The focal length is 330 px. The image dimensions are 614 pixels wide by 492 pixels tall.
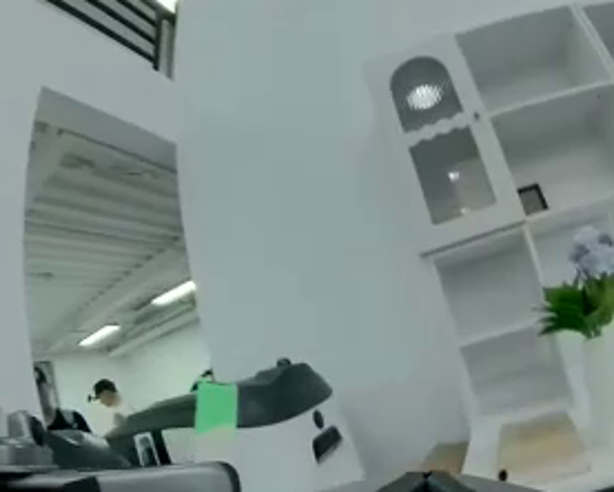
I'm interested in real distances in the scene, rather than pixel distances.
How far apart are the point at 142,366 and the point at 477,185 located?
202.54 inches

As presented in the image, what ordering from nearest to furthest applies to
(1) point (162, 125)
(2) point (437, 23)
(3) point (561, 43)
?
1. (3) point (561, 43)
2. (2) point (437, 23)
3. (1) point (162, 125)

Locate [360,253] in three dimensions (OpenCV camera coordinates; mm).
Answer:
(188, 26, 1227)

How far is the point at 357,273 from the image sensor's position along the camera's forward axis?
1.220 meters

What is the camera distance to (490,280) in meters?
0.933

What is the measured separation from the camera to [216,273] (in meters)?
1.607

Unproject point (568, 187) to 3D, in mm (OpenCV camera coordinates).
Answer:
(807, -227, 858)

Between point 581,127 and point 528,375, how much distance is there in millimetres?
859

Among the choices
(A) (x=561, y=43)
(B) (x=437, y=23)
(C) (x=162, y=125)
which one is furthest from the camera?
(C) (x=162, y=125)

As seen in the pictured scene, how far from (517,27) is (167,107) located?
5.813ft

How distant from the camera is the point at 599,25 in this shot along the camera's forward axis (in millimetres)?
748

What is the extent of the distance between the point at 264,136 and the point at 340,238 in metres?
0.632

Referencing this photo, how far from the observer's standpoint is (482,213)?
77.1 centimetres

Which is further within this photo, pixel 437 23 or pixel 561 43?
pixel 437 23

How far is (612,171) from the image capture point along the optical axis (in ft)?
2.541

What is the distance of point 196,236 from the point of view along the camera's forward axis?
1.715m

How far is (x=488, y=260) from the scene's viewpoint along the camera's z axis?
3.101 feet

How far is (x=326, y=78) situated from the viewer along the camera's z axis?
1450 millimetres

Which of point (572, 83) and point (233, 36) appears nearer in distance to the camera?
point (572, 83)

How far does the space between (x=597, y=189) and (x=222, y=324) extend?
5.176 ft

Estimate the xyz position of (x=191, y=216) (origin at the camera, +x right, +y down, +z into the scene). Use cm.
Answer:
(-56.7, -15.1, 175.4)

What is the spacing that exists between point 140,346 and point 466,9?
521.9cm

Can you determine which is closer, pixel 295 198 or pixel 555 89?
pixel 555 89
